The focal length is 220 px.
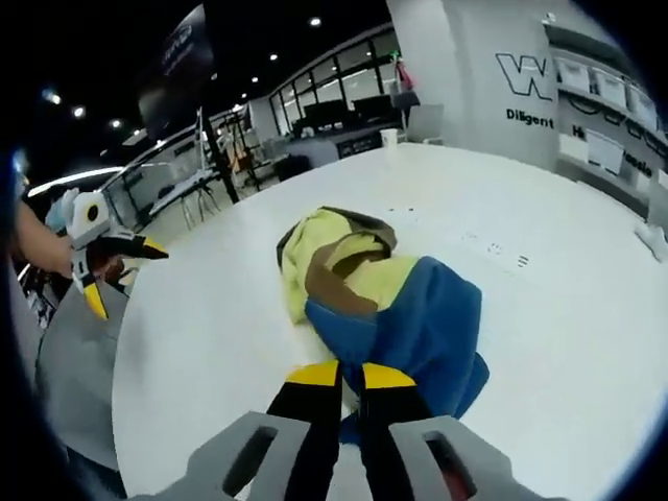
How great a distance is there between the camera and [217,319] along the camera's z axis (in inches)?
9.44

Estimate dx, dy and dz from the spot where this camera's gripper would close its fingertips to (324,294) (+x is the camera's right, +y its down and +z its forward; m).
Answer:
(-0.026, -0.033, 0.017)

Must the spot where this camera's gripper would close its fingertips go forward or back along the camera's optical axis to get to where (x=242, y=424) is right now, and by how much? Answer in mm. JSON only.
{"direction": "back", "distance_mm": 78}

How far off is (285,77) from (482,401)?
667.1 cm

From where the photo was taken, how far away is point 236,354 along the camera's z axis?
7.68 inches

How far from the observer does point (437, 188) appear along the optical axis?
42.3 cm

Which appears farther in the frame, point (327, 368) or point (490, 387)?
point (490, 387)

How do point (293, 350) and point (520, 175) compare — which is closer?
point (293, 350)

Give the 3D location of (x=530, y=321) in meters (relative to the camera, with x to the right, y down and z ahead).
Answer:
(0.179, 0.059, 0.153)

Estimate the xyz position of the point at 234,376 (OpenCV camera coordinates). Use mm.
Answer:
(-109, 111, 174)

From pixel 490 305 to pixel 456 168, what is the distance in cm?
47.5

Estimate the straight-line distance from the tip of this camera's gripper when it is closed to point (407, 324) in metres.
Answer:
0.032

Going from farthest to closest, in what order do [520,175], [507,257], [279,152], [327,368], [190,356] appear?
1. [279,152]
2. [520,175]
3. [507,257]
4. [190,356]
5. [327,368]

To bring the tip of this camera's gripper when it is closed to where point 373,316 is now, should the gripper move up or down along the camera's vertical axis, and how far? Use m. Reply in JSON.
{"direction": "up", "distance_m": 0.020}

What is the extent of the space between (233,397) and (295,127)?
9.864 ft

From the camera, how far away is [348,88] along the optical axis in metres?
3.353

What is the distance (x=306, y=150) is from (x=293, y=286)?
100.12 inches

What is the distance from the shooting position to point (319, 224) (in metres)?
0.254

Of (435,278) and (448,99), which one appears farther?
(448,99)

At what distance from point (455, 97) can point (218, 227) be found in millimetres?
2363

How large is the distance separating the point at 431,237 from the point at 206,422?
346 mm

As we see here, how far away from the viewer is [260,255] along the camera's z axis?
342 mm

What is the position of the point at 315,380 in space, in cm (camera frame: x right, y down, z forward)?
(-1.3, 5.2, 8.6)

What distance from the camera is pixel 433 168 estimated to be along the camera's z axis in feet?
1.747

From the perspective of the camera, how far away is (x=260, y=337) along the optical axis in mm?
209

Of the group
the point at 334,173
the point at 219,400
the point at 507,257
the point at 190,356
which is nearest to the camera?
the point at 219,400

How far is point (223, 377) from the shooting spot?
0.570 feet
